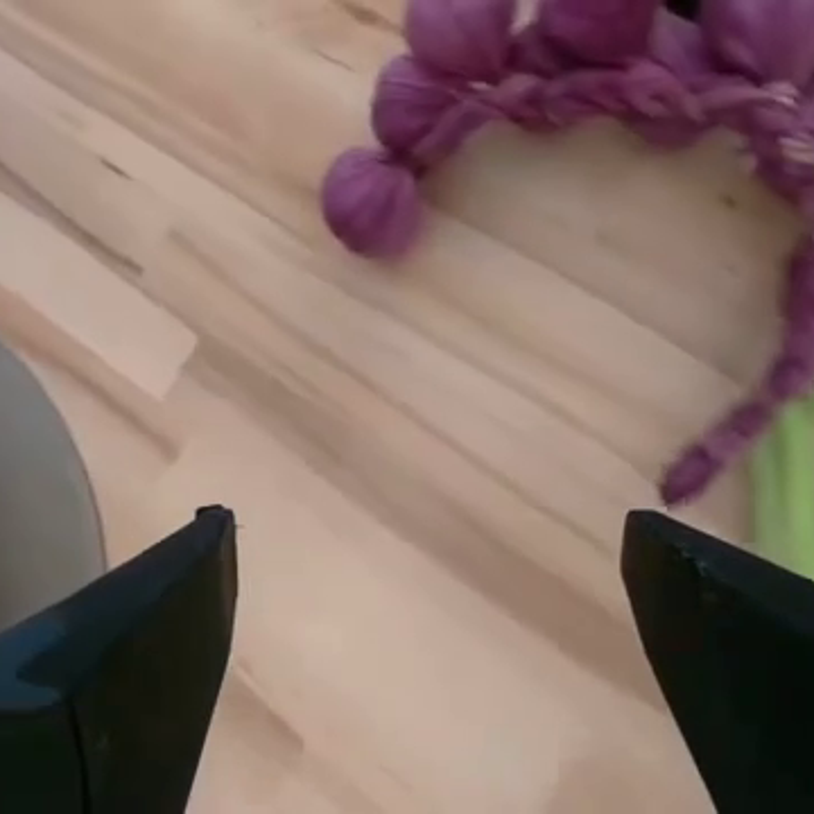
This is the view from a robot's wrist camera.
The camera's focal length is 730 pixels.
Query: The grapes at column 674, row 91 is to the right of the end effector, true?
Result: Yes
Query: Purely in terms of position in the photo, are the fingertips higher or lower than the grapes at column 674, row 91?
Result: Lower
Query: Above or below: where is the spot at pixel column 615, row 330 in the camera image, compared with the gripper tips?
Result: Above
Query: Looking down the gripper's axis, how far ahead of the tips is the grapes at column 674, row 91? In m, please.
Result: 0.213 m
